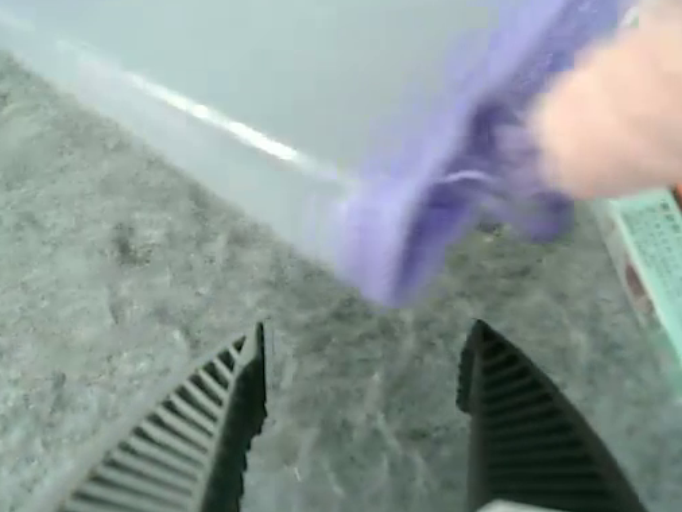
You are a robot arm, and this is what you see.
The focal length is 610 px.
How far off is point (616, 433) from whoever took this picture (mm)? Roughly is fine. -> 161
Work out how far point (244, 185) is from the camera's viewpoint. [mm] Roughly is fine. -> 199
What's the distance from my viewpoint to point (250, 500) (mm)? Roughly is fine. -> 166
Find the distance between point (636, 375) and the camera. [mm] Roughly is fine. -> 166
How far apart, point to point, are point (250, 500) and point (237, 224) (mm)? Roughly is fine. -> 83
